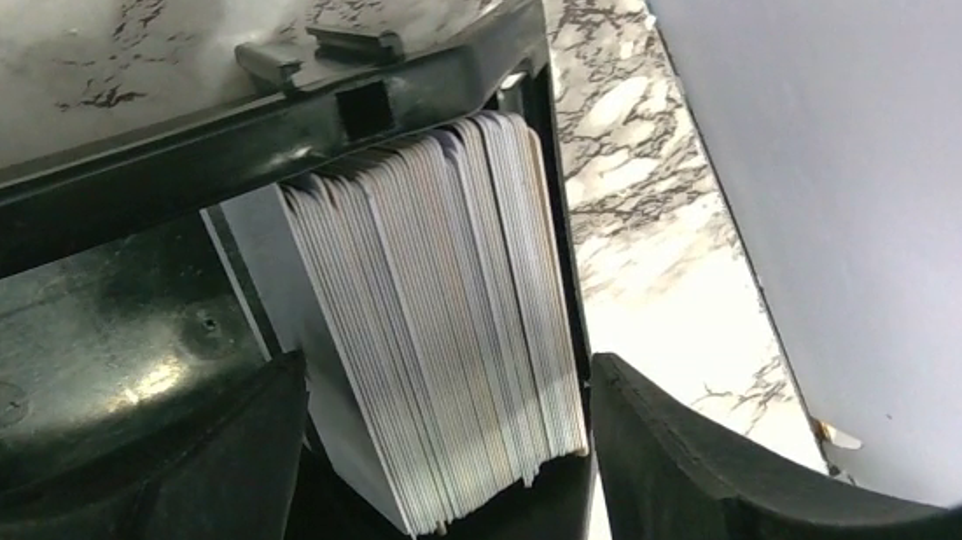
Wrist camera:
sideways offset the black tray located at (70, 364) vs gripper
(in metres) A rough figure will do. My estimate is 0.09 metres to the left.
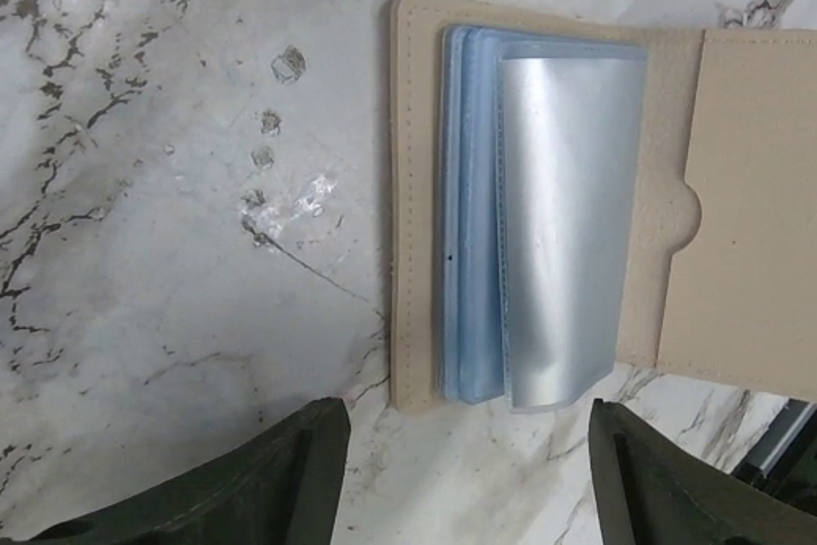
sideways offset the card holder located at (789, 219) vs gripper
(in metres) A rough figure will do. My estimate is 0.09 metres to the right.
